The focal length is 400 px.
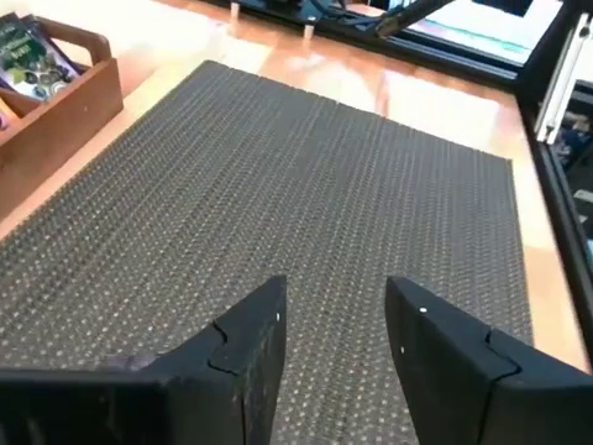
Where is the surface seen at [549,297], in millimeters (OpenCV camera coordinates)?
(203, 60, 322)

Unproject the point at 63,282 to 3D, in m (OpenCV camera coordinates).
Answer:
(-0.146, 0.038, 0.246)

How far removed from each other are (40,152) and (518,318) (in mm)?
371

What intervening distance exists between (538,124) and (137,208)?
478mm

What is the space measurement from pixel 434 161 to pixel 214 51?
0.289m

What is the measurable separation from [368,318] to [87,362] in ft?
0.578

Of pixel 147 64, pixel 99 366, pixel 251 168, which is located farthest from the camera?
pixel 147 64

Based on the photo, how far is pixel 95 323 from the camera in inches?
9.17

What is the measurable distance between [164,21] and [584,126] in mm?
595

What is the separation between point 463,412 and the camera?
65 mm

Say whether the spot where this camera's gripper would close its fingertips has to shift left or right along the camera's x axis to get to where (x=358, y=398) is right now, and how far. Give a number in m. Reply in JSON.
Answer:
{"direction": "right", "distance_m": 0.029}

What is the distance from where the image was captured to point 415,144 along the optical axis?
43.7 centimetres

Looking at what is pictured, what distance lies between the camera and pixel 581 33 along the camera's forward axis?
1.584 ft

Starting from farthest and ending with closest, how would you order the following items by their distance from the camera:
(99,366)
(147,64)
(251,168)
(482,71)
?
1. (482,71)
2. (147,64)
3. (251,168)
4. (99,366)

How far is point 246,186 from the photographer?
1.117 ft

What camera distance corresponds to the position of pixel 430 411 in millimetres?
77

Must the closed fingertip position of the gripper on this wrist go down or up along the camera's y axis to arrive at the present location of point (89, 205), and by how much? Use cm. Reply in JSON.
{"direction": "up", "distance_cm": 3.3}

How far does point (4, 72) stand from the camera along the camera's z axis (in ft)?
0.904

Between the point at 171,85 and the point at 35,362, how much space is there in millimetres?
303

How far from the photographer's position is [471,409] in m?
0.063

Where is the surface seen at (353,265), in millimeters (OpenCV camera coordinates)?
(44, 33, 306)

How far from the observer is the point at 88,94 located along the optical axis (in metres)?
0.311

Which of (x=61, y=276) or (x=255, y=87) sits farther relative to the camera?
(x=255, y=87)

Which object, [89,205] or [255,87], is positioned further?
[255,87]

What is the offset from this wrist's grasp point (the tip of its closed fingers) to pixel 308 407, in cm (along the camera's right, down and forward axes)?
(-0.2, 8.5, 11.7)

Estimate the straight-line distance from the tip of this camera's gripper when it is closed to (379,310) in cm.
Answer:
18.6

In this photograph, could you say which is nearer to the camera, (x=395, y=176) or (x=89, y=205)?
(x=89, y=205)
